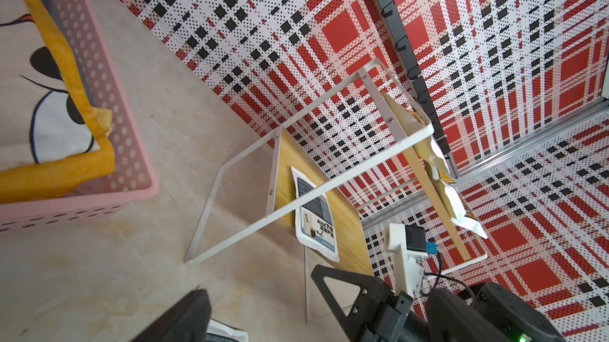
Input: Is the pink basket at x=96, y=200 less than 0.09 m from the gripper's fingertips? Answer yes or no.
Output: No.
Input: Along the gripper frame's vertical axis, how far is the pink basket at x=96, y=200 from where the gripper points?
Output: Down by 0.030 m.
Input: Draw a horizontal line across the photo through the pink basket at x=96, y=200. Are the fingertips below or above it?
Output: Below.
